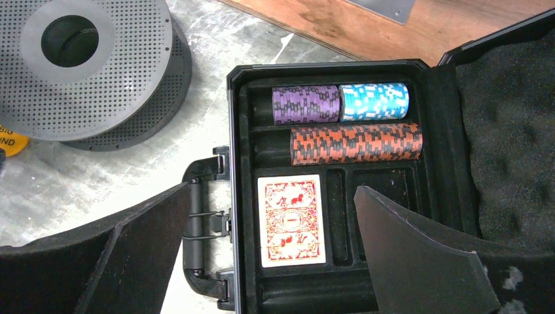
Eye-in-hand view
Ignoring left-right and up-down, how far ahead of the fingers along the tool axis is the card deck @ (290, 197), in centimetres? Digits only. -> 7.5
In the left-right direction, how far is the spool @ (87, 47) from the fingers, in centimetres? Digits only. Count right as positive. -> -21.8
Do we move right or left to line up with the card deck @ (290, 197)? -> right
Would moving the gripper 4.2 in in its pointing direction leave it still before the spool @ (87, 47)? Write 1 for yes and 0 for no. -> 1
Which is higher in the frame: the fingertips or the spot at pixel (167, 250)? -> the fingertips
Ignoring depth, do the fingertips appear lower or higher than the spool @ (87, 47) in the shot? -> lower
